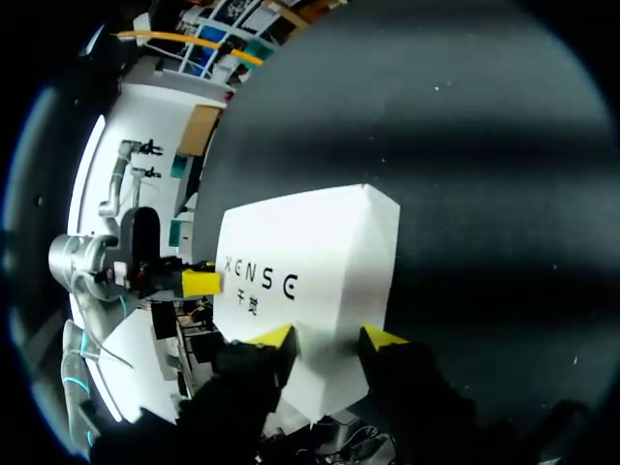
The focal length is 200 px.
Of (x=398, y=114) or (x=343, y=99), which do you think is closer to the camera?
(x=398, y=114)

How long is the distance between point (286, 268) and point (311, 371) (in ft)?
0.202

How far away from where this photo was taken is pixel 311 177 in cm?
19.1

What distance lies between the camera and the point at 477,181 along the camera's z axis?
9.1 centimetres

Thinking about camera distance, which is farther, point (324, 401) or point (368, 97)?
point (368, 97)

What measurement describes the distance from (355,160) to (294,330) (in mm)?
135

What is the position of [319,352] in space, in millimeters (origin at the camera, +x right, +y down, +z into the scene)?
(-2, 54, 95)

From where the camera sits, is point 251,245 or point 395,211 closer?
point 395,211

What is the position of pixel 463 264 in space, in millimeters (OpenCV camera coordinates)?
(80, 10, 96)

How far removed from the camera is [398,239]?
5.00 inches

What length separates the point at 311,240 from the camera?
4.22 inches

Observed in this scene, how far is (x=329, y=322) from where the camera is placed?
0.093 metres

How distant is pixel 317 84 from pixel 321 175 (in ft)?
0.487

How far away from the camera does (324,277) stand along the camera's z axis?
0.098 metres

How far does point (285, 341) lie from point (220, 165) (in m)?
0.514

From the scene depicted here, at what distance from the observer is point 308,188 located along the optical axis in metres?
0.193

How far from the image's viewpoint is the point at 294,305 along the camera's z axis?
4.35 inches

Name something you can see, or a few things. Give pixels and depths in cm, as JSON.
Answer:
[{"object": "box", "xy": [320, 251], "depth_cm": 10.2}]
